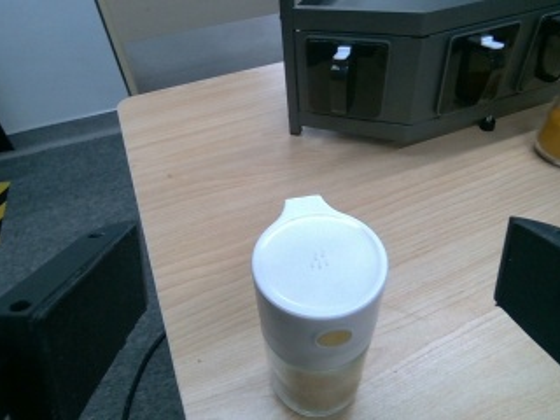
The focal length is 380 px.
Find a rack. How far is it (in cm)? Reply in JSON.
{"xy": [434, 79], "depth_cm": 45.6}
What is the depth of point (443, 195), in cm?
46.2
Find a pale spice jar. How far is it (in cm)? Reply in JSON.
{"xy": [317, 303], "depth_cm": 19.3}
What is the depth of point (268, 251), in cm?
21.9
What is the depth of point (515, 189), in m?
0.463
